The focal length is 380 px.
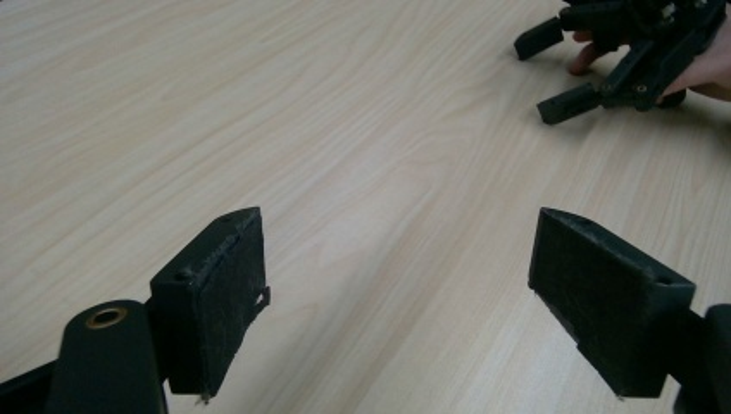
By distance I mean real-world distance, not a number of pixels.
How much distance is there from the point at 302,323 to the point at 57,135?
0.20 meters

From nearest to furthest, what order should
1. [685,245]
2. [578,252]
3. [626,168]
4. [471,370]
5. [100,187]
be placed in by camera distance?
[578,252]
[471,370]
[100,187]
[685,245]
[626,168]

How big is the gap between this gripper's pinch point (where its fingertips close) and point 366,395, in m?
0.11

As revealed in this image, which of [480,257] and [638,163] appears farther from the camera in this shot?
[638,163]

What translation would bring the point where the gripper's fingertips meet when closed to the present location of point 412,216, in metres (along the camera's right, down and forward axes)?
(0.021, -0.001, 0.130)

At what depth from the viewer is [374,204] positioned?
0.24 m

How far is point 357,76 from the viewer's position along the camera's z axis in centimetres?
31.2

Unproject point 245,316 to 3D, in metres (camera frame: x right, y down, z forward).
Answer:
(-0.028, 0.025, 0.086)

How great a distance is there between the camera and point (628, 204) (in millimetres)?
276

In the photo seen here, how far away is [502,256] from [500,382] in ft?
0.25

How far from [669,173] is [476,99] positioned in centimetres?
16.6

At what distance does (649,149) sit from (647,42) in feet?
0.29

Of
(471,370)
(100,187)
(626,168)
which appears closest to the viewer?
(471,370)

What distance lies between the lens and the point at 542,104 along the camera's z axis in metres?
0.29

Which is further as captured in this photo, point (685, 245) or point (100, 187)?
point (685, 245)

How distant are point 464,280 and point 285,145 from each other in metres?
0.15

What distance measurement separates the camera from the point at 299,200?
9.35 inches

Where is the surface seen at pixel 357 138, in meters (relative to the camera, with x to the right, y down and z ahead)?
(-0.006, -0.050, 0.274)

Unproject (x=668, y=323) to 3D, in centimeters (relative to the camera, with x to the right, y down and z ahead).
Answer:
(5.4, 2.1, 6.7)

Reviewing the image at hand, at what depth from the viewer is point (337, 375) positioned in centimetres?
18.6

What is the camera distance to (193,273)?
0.220 feet

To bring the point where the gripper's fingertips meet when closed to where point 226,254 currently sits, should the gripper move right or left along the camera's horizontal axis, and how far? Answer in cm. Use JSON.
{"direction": "left", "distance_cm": 3.8}

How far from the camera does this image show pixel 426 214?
0.806ft

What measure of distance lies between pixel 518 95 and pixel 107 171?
0.32 m

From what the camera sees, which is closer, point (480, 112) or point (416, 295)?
point (416, 295)

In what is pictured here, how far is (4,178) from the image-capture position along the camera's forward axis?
0.716ft

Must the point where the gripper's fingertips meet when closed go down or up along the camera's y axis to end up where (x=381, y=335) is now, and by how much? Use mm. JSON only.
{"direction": "down", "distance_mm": 61}
